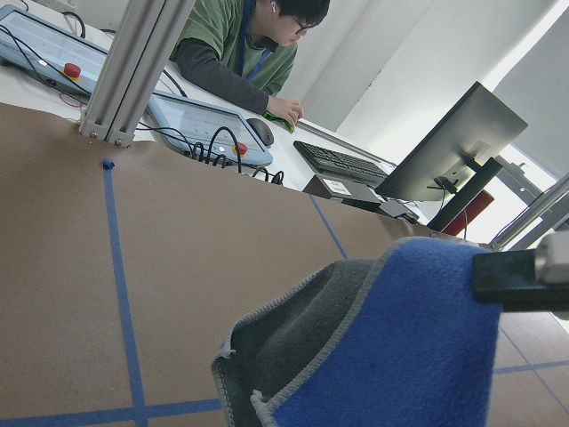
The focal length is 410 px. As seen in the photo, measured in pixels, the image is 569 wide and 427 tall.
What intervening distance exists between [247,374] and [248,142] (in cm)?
84.8

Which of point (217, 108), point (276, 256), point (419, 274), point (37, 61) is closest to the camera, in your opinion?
point (419, 274)

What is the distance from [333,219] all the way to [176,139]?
14.11 inches

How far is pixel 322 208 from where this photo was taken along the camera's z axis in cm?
81.9

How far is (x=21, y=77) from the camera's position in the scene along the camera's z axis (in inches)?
29.65

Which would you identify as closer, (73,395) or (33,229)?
(73,395)

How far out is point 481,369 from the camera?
0.16 metres

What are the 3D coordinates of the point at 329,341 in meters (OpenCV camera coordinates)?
(0.022, 0.062, 0.204)

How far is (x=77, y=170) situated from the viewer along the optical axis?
0.50 metres

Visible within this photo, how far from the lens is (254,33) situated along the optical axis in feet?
4.43

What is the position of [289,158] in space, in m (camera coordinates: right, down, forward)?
(0.013, -0.165, 1.195)

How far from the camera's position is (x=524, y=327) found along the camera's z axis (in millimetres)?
959

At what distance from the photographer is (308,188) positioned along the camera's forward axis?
104.2 cm

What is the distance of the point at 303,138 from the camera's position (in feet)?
4.62

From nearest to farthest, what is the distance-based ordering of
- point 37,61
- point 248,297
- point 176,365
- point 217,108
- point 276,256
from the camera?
point 176,365 < point 248,297 < point 276,256 < point 37,61 < point 217,108

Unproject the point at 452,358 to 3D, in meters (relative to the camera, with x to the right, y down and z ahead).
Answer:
(0.067, 0.058, 0.167)

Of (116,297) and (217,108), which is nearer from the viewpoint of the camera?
(116,297)

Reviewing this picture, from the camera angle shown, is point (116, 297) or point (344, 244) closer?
point (116, 297)

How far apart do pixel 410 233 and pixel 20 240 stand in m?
0.82

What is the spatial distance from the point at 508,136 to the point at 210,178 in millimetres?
897

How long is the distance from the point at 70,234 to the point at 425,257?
36.7 cm

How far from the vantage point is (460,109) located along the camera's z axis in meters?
0.88

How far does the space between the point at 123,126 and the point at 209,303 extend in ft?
0.91
